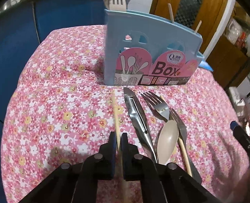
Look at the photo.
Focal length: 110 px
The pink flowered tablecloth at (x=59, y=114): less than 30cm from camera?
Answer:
yes
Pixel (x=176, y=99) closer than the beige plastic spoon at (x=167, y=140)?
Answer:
no
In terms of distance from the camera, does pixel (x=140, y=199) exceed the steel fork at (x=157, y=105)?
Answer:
no
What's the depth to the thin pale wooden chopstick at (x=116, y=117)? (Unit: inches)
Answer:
It's 5.3in away.
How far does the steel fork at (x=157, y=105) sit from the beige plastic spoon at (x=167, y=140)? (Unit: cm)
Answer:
Roughly 5.3cm.
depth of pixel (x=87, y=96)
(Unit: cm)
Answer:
I'd estimate 14.8cm.
